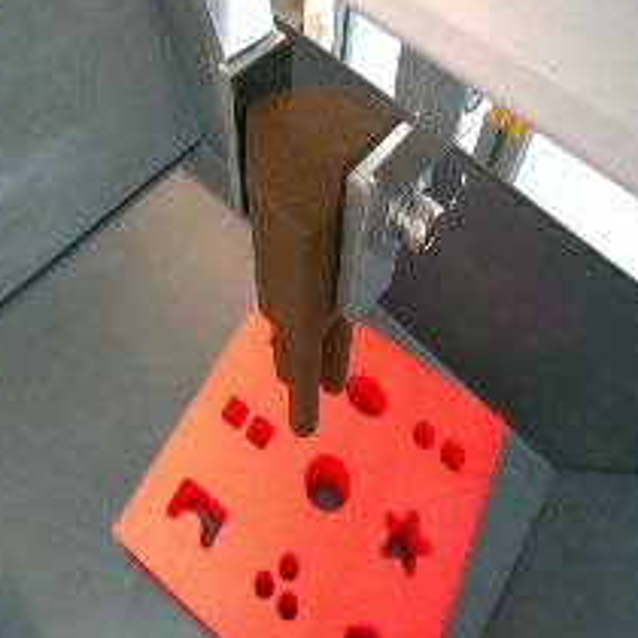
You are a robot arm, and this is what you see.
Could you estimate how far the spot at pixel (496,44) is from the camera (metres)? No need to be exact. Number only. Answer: 0.07
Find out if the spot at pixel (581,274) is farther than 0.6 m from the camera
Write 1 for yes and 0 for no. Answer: 0
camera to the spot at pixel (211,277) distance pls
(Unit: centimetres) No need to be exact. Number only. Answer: 51
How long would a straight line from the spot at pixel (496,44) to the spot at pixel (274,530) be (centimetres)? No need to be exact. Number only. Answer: 32
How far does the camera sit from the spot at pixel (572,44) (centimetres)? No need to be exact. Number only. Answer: 6
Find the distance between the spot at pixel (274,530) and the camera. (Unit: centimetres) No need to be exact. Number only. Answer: 35
